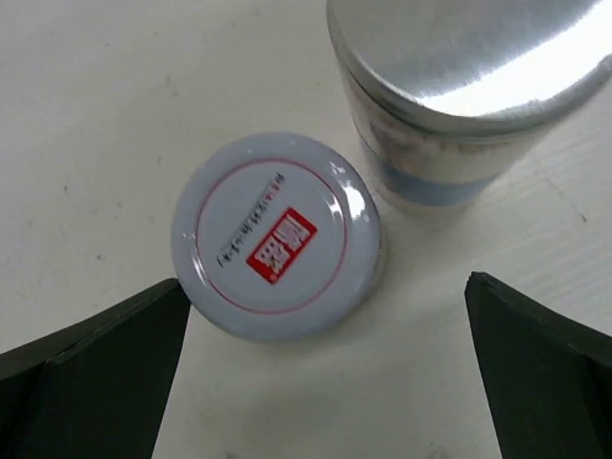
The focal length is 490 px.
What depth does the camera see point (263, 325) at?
5.5 inches

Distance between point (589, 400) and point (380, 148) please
3.1 inches

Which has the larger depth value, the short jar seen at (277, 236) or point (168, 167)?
point (168, 167)

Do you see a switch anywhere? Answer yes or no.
no

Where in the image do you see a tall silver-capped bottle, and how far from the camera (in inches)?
(489, 35), 3.2 inches

